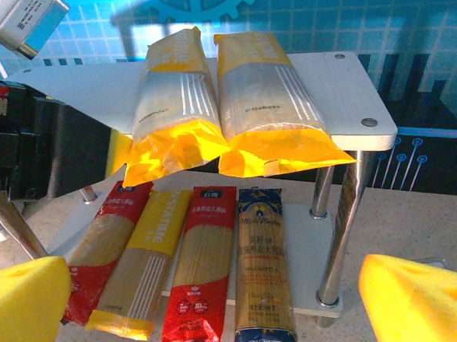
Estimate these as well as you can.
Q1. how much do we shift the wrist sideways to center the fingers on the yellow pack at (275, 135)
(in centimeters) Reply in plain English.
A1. Seen from the wrist camera, the yellow pack at (275, 135) is offset from the fingertips by 4.4 cm right.

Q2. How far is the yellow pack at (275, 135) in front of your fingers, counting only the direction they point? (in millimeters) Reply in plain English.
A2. The forward offset of the yellow pack at (275, 135) from the gripper's fingertips along the gripper's axis is 129 mm.

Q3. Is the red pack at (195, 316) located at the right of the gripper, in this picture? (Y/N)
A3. N

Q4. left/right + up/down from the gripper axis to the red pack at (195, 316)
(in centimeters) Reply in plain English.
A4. In gripper coordinates, pointing the fingers straight at the red pack at (195, 316) calls for a shift of 2.1 cm left and 28.6 cm down.

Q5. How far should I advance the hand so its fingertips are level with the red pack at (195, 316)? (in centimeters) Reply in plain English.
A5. The approach-axis offset between the TCP and the red pack at (195, 316) is 19.3 cm.

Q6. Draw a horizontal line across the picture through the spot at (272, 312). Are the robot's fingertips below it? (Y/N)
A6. N.

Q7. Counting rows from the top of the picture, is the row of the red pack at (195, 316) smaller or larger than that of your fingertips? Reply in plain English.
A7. The row number is larger for the red pack at (195, 316).

